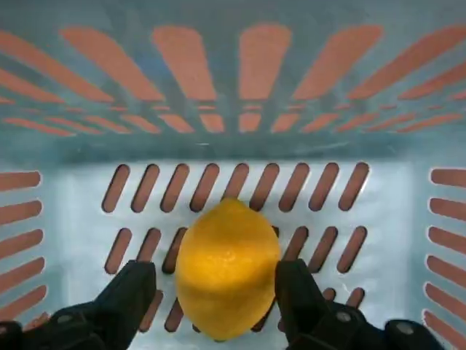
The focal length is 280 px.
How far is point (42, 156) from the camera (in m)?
0.184
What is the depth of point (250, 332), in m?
0.214
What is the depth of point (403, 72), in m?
0.082
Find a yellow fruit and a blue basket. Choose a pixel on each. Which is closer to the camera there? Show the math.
Yellow fruit: pixel (227, 270), depth ≈ 14.9 cm
Blue basket: pixel (81, 211), depth ≈ 20.6 cm
Compare the depths: 14.9 < 20.6
Closer to the camera: yellow fruit
